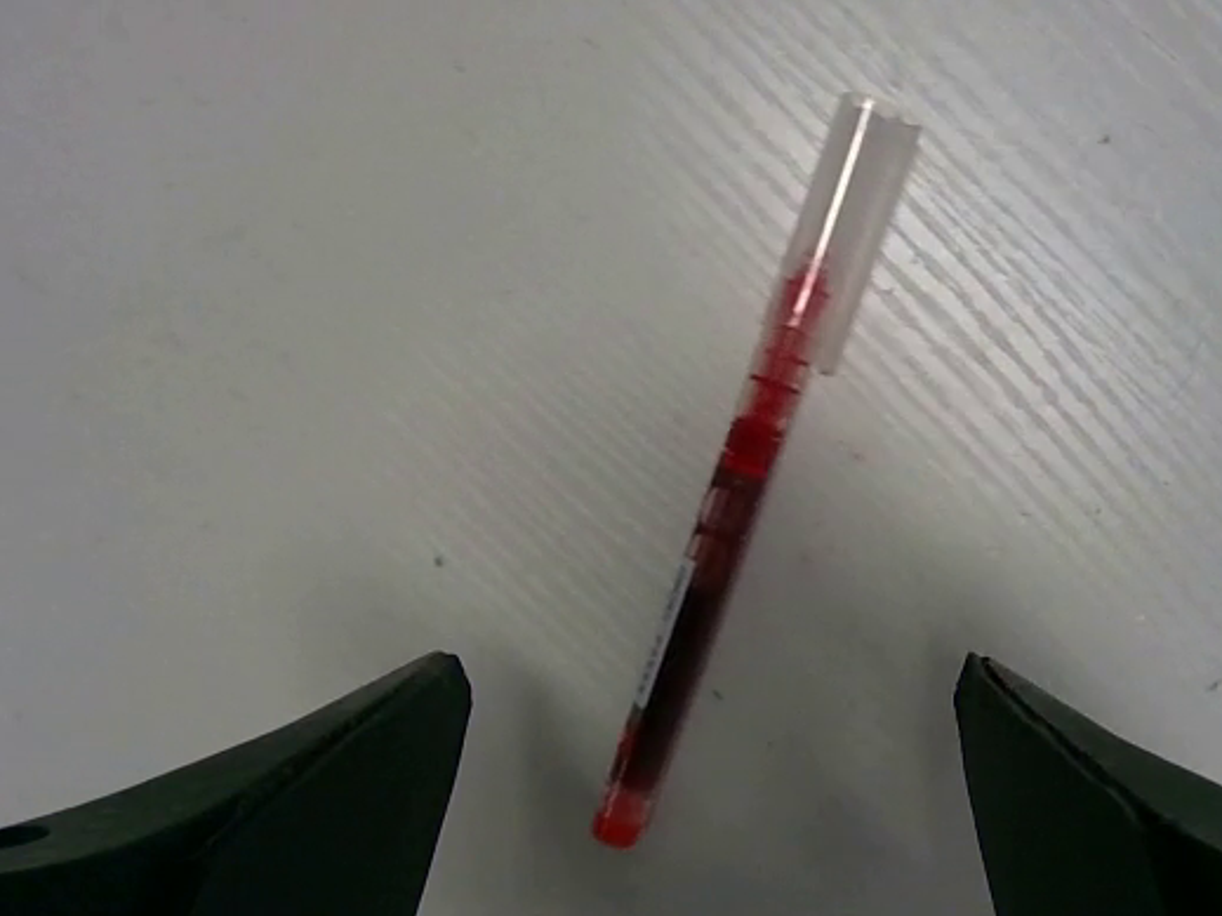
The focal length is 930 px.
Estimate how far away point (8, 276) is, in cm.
18.5
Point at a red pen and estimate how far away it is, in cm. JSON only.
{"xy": [872, 144], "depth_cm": 15.9}
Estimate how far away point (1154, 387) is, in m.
0.160
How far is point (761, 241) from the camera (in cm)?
16.5
